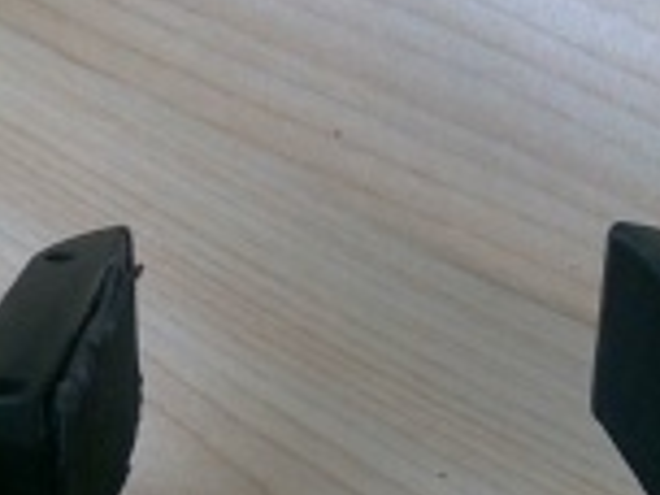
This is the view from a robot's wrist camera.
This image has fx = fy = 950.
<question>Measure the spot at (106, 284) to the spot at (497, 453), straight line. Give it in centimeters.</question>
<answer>9.8 cm.</answer>
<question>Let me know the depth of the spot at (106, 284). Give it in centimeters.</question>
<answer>9.3 cm.</answer>
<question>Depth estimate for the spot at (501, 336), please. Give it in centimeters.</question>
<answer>17.0 cm.</answer>
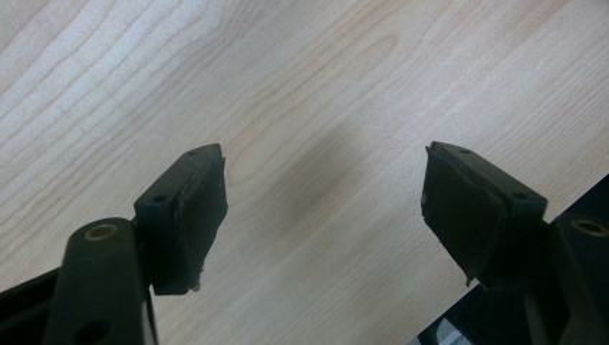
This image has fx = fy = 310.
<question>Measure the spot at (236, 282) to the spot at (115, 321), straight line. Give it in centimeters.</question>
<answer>11.7 cm.</answer>
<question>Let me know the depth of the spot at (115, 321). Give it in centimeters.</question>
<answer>4.9 cm.</answer>
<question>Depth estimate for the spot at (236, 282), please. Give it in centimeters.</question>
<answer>16.1 cm.</answer>
